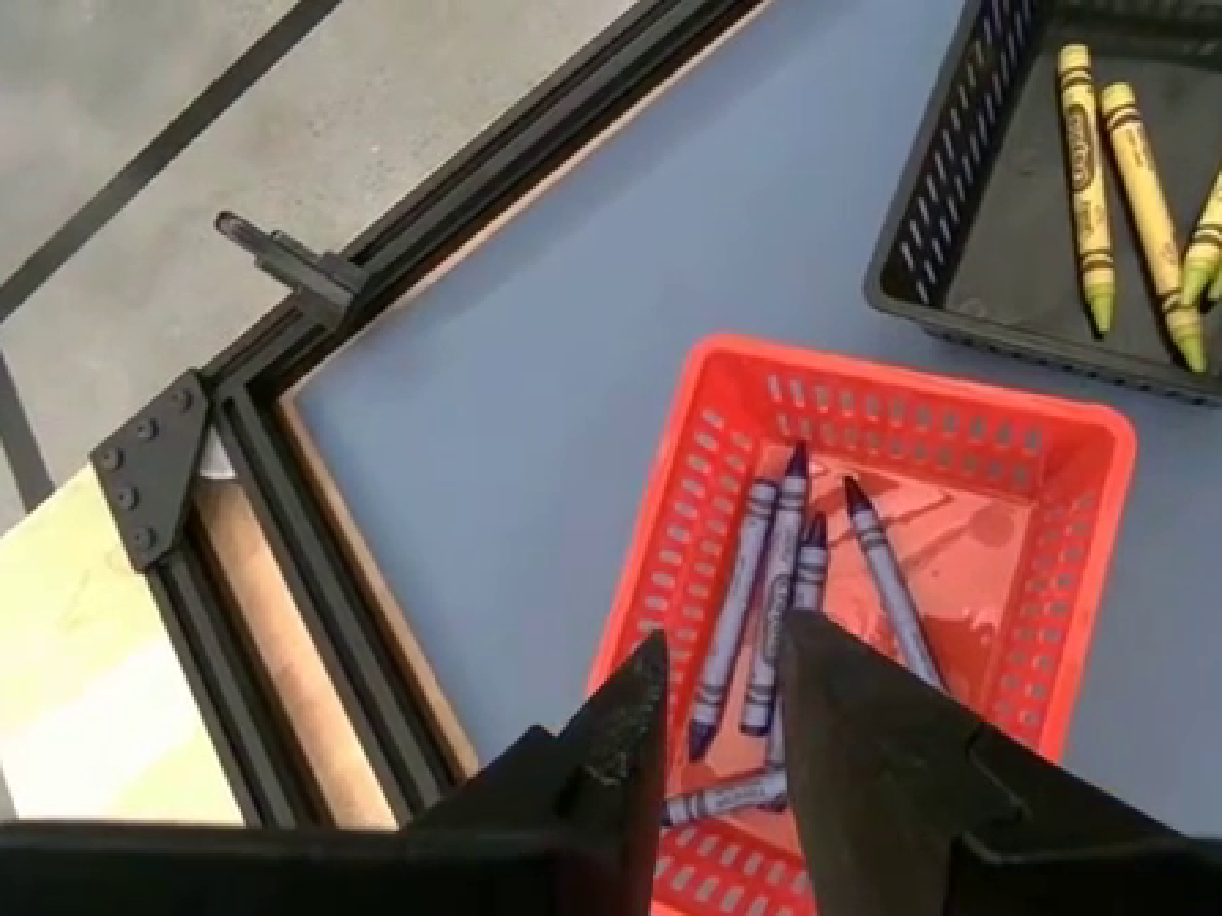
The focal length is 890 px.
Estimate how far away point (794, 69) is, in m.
0.311
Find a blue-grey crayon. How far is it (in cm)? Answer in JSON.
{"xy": [764, 493], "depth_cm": 27.7}
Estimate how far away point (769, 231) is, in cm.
30.4
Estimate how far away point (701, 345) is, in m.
0.245
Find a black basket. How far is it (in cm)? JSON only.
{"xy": [971, 274], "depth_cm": 27.7}
